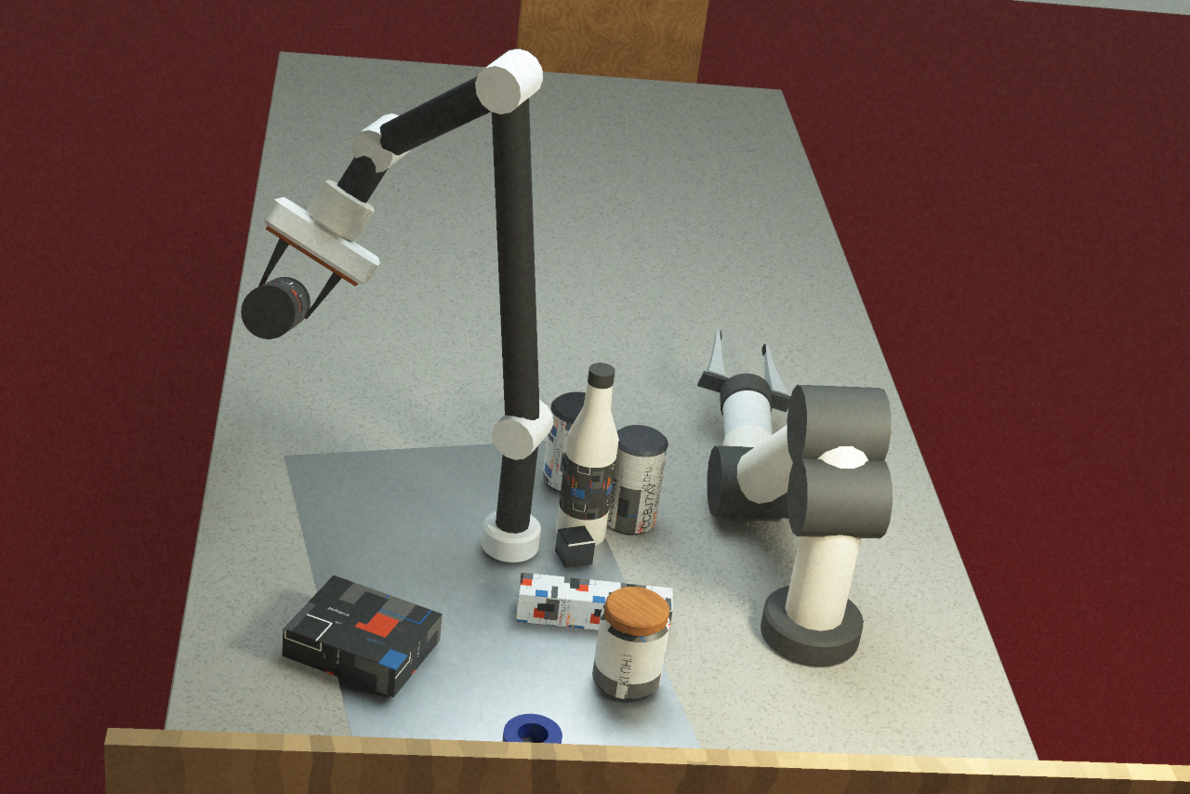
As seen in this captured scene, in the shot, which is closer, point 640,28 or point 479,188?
point 479,188

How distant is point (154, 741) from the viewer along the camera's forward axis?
1579 mm

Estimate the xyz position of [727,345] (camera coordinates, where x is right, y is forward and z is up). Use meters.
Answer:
(0.189, 2.777, 0.074)

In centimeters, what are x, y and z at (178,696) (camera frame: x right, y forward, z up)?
(-43.3, 202.1, -31.2)

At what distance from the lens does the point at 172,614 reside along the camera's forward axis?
133.27 inches

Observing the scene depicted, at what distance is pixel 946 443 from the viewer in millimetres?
4150

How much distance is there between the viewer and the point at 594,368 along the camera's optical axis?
87.69 inches

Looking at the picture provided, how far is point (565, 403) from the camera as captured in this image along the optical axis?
7.831ft

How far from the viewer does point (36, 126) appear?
16.292ft

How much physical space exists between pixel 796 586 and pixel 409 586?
440 mm

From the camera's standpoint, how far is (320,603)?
2.115 meters

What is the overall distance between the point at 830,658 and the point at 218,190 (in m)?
2.973

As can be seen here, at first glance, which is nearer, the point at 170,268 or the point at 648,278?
the point at 648,278

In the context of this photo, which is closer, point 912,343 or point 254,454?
point 254,454

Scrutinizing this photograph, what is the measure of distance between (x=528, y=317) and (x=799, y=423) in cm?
31.9

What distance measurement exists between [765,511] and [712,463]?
0.296ft

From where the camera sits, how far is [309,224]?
7.333ft

